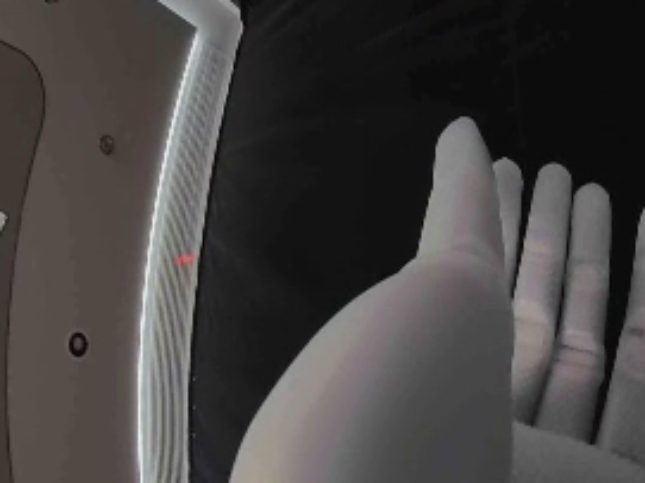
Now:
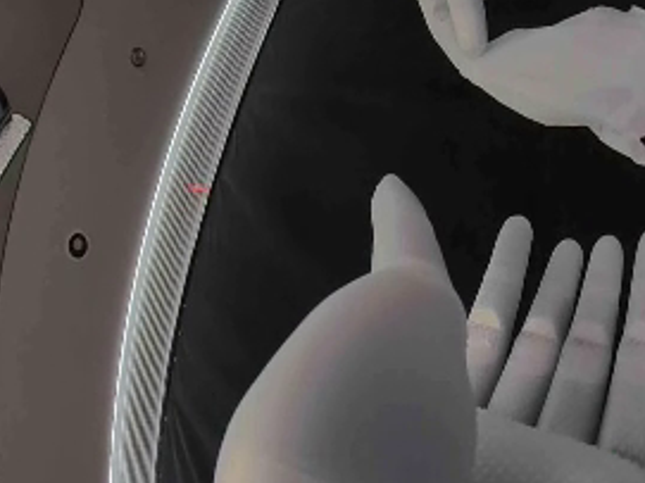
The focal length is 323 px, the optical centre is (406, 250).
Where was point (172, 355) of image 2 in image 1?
[190, 432]
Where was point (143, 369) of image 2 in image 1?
[164, 450]
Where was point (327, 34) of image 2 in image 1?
[286, 73]
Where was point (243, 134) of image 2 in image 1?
[222, 193]
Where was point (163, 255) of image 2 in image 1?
[164, 333]
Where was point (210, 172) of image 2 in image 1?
[197, 239]
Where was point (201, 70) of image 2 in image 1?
[170, 142]
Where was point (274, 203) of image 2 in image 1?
[263, 250]
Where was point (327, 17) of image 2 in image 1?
[283, 57]
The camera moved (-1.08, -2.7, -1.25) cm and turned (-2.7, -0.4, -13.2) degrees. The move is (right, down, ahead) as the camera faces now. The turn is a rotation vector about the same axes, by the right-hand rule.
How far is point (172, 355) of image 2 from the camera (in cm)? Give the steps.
Same point in image 1: (190, 432)
Lens distortion: too large to triangulate
Depth: about 108.9 cm
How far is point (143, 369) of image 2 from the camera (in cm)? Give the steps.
Same point in image 1: (164, 450)
Lens distortion: too large to triangulate
Depth: about 99.0 cm
